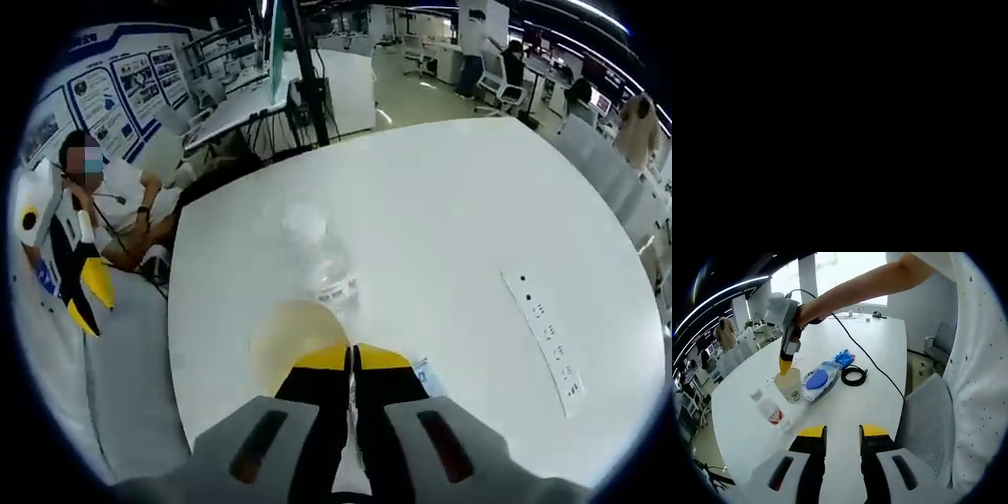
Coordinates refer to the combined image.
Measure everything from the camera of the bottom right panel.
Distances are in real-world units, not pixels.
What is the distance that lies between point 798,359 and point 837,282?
246.5cm

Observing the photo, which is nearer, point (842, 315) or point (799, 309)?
point (799, 309)

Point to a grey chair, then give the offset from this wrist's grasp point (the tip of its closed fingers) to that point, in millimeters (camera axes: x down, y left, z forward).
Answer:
(924,414), offset (58, -234, 115)

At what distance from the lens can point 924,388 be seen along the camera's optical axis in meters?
0.284

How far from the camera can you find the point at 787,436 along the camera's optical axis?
28.0 cm

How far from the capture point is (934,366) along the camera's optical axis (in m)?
1.495

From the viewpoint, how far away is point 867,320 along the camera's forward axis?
127.7 centimetres

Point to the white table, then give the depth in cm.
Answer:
[876,341], 75.7 cm

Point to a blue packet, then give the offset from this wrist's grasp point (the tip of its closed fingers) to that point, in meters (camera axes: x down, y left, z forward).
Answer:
[823, 378], offset (-0.045, 0.081, 0.328)

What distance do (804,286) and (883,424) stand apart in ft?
11.358

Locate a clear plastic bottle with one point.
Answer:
(770,409)

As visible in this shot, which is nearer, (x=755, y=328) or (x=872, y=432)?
(x=872, y=432)

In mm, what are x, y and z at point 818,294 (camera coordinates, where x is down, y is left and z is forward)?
(-2163, 638, 2247)

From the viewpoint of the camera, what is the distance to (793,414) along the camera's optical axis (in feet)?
1.135

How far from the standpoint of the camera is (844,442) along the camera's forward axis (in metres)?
0.274

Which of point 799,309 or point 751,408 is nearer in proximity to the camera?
point 799,309

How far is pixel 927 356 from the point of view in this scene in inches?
77.36

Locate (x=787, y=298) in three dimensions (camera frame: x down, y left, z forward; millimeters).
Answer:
(-171, 121, 173)

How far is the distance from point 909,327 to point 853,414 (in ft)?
7.600

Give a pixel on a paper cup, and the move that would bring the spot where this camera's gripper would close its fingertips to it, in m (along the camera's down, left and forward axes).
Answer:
[789, 386], offset (-0.029, 0.123, 0.114)

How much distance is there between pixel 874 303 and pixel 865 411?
2.371 metres

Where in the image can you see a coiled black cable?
(854, 375)

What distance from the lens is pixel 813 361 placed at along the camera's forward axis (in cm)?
59.5
